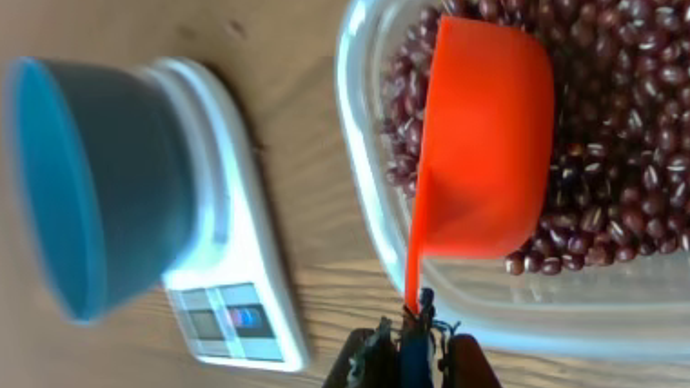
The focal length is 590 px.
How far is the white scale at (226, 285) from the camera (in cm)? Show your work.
Actual size ≈ 21.8 cm
Edges: (165, 58), (248, 366)
Apparent size = √((248 − 165)² + (366 − 58)²) = 319 px
Depth = focal length × actual size / apparent size = 590 × 21.8 / 319 = 40.3 cm
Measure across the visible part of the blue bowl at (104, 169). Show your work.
Actual size ≈ 13.8 cm
Edges: (76, 63), (135, 295)
Apparent size = √((135 − 76)² + (295 − 63)²) = 239 px
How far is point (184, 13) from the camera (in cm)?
42.6
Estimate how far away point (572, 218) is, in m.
0.173
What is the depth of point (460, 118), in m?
0.131
